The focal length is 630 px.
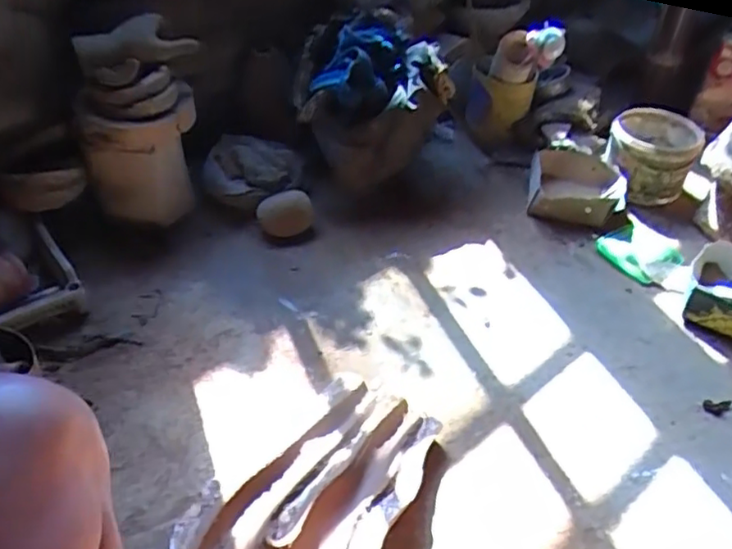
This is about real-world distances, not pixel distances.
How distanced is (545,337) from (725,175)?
0.47m

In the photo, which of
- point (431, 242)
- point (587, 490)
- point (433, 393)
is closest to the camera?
point (587, 490)

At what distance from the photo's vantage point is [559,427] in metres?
0.91

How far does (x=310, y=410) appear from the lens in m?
0.88

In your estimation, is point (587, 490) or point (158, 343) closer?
point (587, 490)

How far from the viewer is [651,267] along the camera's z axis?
3.799 ft

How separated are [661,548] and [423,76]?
851mm

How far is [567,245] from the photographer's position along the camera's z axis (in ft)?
4.01

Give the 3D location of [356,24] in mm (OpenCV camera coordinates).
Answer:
(-18, -452, 1142)

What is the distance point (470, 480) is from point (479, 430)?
84 millimetres

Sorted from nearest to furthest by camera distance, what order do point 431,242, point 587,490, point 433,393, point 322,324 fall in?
point 587,490
point 433,393
point 322,324
point 431,242

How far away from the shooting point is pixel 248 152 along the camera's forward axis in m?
1.22

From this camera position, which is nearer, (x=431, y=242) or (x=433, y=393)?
(x=433, y=393)

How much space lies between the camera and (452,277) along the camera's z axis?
113.9cm

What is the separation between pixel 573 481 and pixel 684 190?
745mm

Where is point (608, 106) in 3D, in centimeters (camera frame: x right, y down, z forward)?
(59.1, -41.0, 153.5)

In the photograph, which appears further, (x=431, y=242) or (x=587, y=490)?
(x=431, y=242)

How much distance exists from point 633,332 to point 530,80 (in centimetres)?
59.1

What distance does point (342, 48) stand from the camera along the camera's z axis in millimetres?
1123

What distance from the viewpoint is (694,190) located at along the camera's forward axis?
1330mm

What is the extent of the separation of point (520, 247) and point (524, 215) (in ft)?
0.31

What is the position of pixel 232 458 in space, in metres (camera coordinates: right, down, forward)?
(-0.181, 0.250, 0.856)

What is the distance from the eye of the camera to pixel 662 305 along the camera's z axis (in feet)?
3.62
